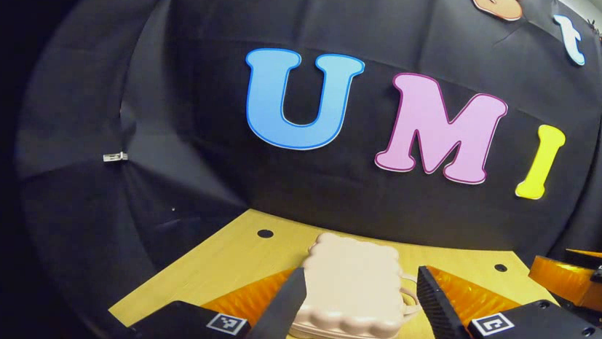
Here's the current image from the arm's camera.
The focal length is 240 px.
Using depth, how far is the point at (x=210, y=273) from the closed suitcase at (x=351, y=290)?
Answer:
~39.3 cm.
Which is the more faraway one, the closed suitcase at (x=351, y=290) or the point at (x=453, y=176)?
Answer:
The point at (x=453, y=176).
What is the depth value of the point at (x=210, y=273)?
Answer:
~54.4 cm.
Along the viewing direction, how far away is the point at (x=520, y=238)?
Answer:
~56.8 cm.
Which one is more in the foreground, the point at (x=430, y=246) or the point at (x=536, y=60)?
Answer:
The point at (x=536, y=60).
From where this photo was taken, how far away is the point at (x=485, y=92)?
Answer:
~47.0 cm.
